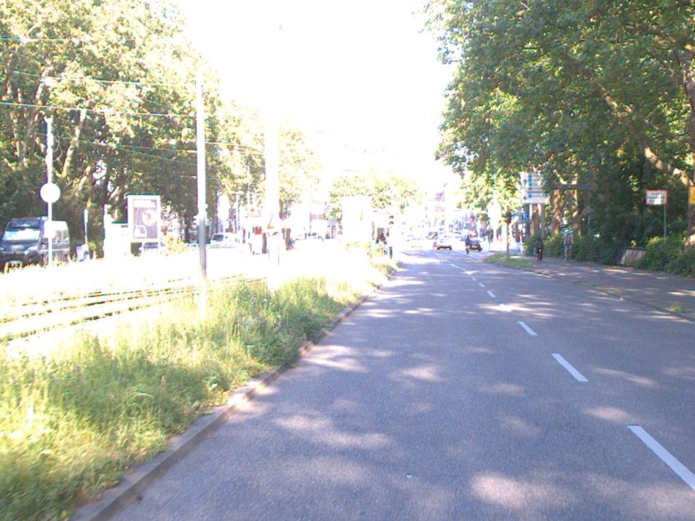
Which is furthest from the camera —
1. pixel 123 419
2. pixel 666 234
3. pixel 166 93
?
pixel 166 93

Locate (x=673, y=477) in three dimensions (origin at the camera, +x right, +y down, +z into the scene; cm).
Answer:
(212, 134, 701)

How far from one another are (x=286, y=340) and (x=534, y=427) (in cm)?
476

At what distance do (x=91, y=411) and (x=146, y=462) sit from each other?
18.1 inches

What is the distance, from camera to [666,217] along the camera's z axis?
5701 centimetres

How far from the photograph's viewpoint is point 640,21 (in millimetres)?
29371

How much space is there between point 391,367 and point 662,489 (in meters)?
6.64

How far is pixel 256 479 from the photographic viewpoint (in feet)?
22.9

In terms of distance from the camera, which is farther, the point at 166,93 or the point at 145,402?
the point at 166,93

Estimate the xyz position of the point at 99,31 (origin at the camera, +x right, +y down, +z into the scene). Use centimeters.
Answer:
(-1399, -1240, 6402)

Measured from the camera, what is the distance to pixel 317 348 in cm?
1537

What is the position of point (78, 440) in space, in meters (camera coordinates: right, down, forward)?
(-1.58, 1.01, 6.71)

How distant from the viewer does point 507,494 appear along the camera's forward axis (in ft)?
21.8

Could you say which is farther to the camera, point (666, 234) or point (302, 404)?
point (666, 234)

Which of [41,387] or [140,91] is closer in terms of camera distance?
[41,387]

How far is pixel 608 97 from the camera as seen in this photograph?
139ft

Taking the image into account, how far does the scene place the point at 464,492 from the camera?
268 inches

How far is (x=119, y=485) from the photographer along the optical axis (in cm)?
658

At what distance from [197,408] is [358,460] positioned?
1721mm

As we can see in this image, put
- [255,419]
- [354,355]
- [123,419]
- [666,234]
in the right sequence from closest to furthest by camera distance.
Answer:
[123,419]
[255,419]
[354,355]
[666,234]

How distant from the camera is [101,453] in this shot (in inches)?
256

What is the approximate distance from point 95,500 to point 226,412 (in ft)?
10.7

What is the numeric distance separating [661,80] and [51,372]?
46.1 meters
